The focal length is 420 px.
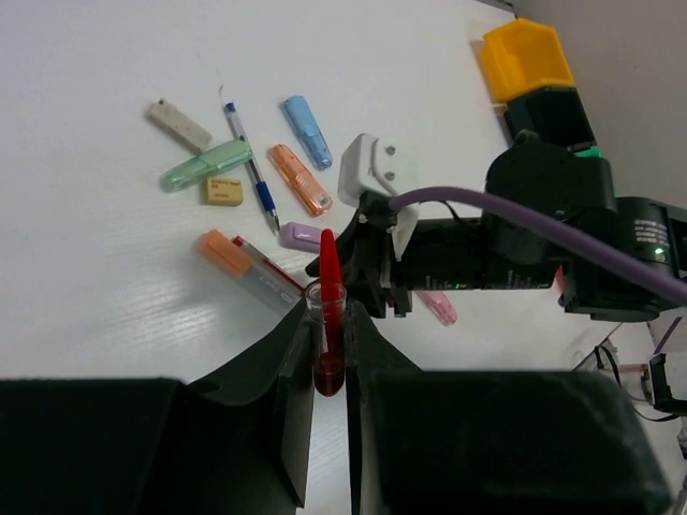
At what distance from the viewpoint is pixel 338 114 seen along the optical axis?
0.504 meters

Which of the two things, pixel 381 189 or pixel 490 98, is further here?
pixel 490 98

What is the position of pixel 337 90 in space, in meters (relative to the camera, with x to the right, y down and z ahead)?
(-0.012, -0.205, 0.513)

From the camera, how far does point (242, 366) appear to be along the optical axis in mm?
87

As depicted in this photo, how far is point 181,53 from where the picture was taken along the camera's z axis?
1.305 ft

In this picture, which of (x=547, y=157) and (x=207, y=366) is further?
(x=207, y=366)

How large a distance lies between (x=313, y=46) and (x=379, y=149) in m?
0.331

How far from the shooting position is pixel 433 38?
2.213 ft

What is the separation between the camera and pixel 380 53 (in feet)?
1.911

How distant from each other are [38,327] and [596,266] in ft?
1.229

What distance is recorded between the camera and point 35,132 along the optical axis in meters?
0.310

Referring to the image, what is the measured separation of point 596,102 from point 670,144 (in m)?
0.169

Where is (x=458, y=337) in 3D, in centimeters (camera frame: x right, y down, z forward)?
(14.3, 10.2, 54.1)

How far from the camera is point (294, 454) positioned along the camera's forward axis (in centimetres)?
9.1

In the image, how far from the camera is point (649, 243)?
26.0cm

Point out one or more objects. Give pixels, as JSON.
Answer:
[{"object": "clear red pen cap", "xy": [329, 290]}]

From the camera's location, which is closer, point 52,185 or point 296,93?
point 52,185

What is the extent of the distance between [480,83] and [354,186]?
23.99 inches
